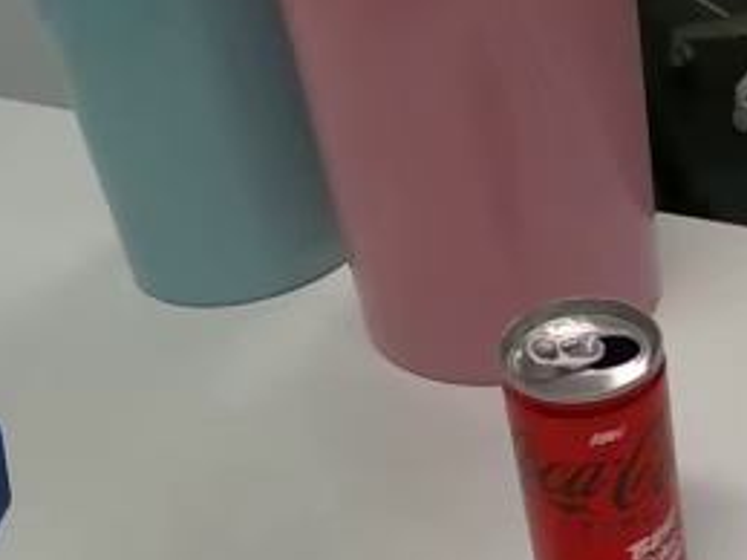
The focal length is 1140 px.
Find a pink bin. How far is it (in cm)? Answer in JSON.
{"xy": [465, 88], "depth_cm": 44.6}
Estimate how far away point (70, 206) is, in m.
0.761
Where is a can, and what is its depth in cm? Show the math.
Location: (595, 474)
Endpoints: (521, 478), (675, 461)
Size in the image = √((675 - 521)² + (478 - 461)²) = 155 px
Physical size ≈ 4.9 cm
Depth = focal length · physical size / size in the image = 1140 · 4.9 / 155 = 36.0 cm
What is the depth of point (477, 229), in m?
0.474
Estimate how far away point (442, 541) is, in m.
0.430
